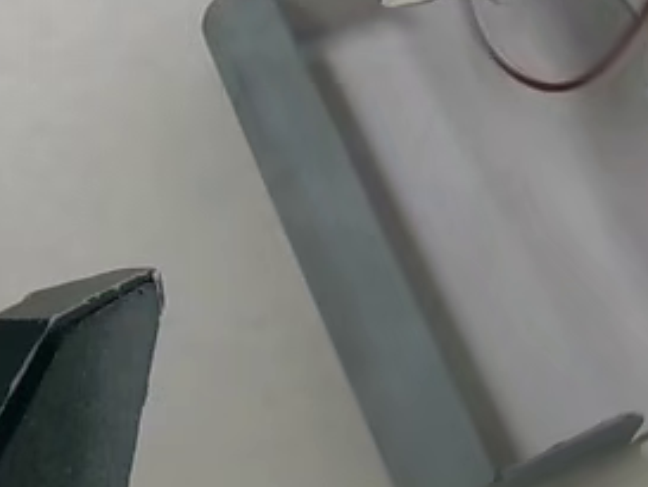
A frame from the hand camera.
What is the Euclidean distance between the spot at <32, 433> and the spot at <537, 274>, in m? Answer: 0.196 m.
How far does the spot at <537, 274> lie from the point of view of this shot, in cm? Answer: 25.1 cm.
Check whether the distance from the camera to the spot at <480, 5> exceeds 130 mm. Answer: Yes.
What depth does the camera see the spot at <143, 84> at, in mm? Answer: 273 mm.
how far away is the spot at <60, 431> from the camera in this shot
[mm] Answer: 78 mm.
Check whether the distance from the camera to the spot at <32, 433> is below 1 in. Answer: No.
